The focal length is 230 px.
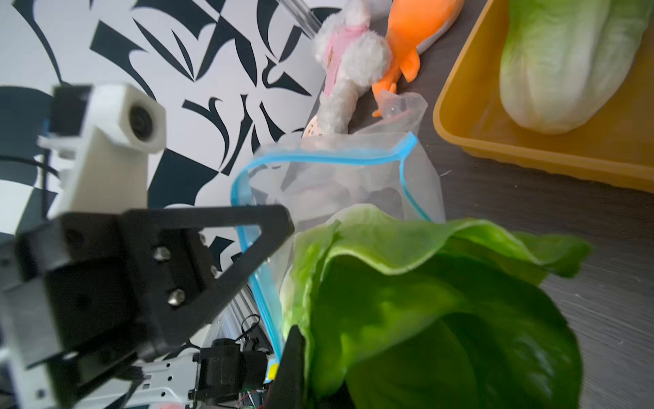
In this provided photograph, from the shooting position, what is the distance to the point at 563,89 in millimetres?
201

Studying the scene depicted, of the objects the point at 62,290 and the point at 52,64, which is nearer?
the point at 62,290

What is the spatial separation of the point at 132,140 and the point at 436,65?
43.8cm

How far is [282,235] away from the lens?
0.387ft

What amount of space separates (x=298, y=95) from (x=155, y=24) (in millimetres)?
364

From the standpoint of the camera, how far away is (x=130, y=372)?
0.12 meters

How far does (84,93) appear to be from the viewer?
12.1 centimetres

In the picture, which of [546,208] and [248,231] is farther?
[546,208]

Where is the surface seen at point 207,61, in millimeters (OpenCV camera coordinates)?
(-258, -326, 554)

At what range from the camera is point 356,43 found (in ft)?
1.19

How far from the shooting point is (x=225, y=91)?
591 millimetres

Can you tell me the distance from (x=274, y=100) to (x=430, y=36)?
1.413ft

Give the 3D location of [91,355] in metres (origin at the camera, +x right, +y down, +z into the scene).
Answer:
(-0.090, 0.056, 0.092)

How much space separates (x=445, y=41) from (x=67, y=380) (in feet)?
1.75

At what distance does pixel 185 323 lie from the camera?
0.11 meters

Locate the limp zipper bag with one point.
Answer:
(336, 177)

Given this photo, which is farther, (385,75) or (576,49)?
(385,75)

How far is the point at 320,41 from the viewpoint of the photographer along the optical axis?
20.38 inches
